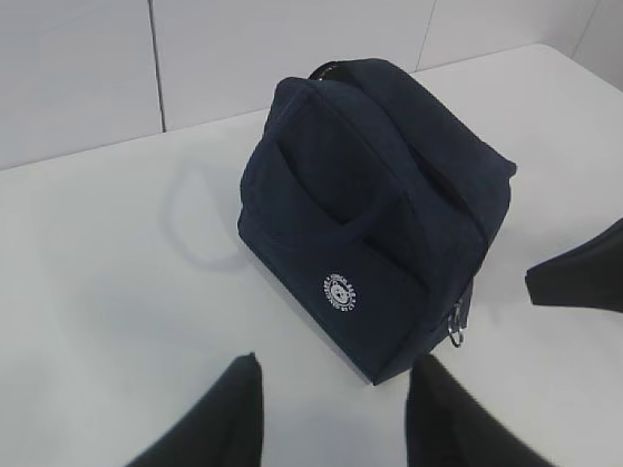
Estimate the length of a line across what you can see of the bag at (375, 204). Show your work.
Real size ≈ 19.9 cm
Endpoints: (297, 298), (451, 115)
Apparent size = √((451 − 297)² + (298 − 115)²) = 239 px
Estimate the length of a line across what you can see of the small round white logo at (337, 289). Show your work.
Real size ≈ 3.2 cm
Endpoints: (329, 276), (351, 310)
Apparent size = √((351 − 329)² + (310 − 276)²) = 40 px
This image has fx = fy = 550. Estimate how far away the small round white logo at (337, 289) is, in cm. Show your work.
Distance = focal length × real size ÷ apparent size = 550 × 3.2 ÷ 40 = 44.0 cm
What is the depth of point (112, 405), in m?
0.42
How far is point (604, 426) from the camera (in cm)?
47.6
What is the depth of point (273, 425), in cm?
42.9
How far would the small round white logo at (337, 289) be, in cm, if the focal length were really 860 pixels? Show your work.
Distance = focal length × real size ÷ apparent size = 860 × 3.2 ÷ 40 = 68.8 cm
